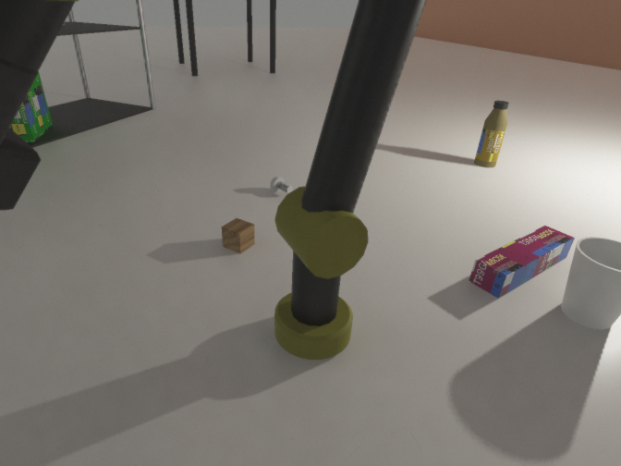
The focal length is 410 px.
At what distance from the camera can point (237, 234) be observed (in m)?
0.614

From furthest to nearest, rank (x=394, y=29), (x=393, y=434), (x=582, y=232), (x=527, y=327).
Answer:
(x=582, y=232)
(x=527, y=327)
(x=393, y=434)
(x=394, y=29)

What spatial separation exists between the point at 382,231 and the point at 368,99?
1.279ft

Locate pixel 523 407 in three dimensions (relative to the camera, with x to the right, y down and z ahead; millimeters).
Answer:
(210, 173, 419)

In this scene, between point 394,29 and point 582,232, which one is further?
point 582,232

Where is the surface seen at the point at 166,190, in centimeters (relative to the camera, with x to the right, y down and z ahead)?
(-28.6, -8.5, 81.4)

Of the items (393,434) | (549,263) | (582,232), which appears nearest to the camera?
(393,434)

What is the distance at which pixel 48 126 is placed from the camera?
3.605 ft

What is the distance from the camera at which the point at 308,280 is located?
0.423 metres

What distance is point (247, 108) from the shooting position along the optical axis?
55.41 inches

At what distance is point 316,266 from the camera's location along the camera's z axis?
1.285 feet

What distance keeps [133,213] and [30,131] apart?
502 millimetres

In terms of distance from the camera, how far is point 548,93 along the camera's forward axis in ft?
6.114

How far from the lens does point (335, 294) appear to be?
44.4 centimetres

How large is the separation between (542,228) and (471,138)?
2.032ft

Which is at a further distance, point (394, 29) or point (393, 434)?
point (393, 434)

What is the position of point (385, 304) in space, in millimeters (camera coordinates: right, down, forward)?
(98, 93, 545)

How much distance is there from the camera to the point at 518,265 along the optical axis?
1.881 feet

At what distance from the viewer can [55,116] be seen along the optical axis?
47.59 inches

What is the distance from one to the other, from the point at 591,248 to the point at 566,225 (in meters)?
0.250

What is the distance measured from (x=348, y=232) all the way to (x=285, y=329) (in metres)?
0.136

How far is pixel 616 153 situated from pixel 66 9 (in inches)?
52.94
